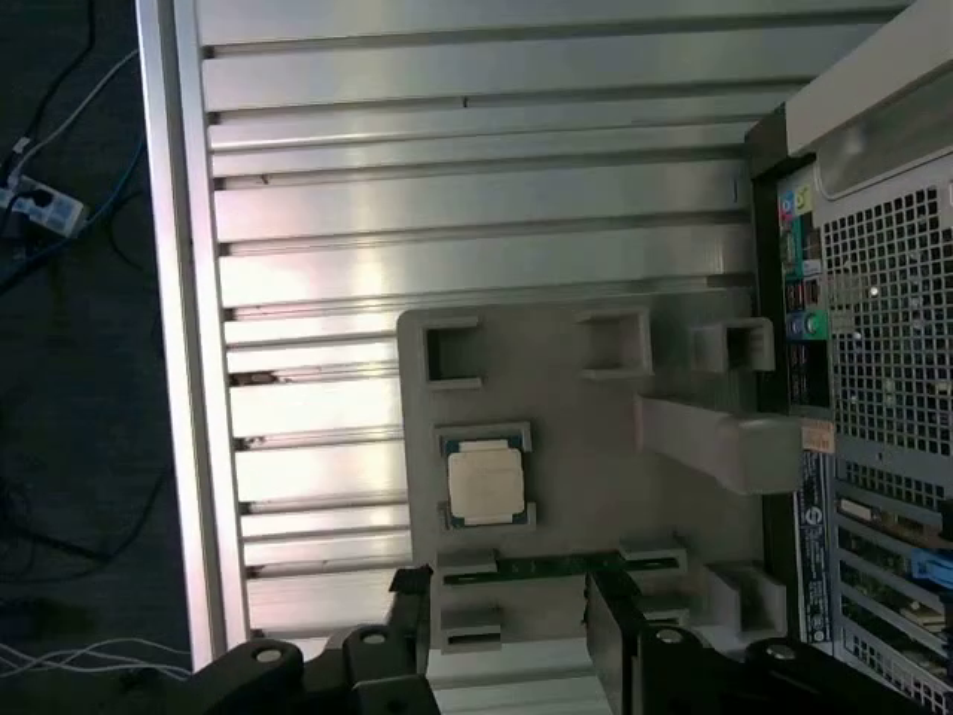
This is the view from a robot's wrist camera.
1. After an up-down flip of the picture, where would the socket sit relative to the grey holder block at pixel (739,343): right or left?
Left.
2. If depth is the z coordinate along the optical axis, pointing away from the lens, is the depth of the grey holder block at pixel (739,343) higher than that of the socket?
No.
3. If the arm must grab whichever item is horizontally nearer the left edge of the image, which does it take, the grey holder block at pixel (739,343) or the socket?
The socket.
4. Going from the top of the image toward the bottom, which do you get to later: the grey holder block at pixel (739,343) or the socket?
The grey holder block.
5. Under the rule 'ignore the socket unless it is the nearer of it and the grey holder block at pixel (739,343) to the lens', is the socket ignored?
Yes.
6. If the image were displayed upside down on a monitor, which of the grey holder block at pixel (739,343) or the socket would a viewer see further up the screen?
The grey holder block.
